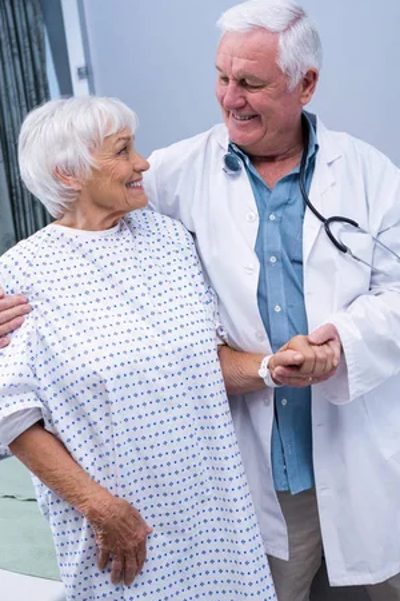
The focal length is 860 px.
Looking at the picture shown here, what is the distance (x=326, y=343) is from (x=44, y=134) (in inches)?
25.0

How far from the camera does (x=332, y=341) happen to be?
1566 millimetres

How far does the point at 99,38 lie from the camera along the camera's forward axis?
394 cm

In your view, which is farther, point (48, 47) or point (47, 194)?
point (48, 47)

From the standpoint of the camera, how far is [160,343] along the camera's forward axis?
1515mm

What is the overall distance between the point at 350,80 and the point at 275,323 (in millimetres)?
1826

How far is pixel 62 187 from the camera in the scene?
1.57 meters

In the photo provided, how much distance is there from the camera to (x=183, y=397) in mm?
1530

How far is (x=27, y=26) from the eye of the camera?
3983 mm

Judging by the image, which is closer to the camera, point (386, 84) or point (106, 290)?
point (106, 290)

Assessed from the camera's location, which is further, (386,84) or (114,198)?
(386,84)

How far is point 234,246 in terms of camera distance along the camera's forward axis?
168 centimetres

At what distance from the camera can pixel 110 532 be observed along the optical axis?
1.47 metres

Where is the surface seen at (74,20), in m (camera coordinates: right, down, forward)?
(-0.59, -1.30, 3.96)

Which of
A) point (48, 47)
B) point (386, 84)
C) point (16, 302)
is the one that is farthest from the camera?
point (48, 47)

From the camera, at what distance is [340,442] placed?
168cm

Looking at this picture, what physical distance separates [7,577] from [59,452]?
0.56 metres

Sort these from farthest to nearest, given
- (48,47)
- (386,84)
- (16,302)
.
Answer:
(48,47) → (386,84) → (16,302)

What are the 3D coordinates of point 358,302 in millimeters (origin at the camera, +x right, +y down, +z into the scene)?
(300, 4, 1627)

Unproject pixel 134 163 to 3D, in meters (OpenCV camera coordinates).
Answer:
(-0.12, -0.26, 1.61)

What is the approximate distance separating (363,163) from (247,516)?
2.39 ft

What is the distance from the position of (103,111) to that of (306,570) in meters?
1.02

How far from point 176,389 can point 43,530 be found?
30.8 inches
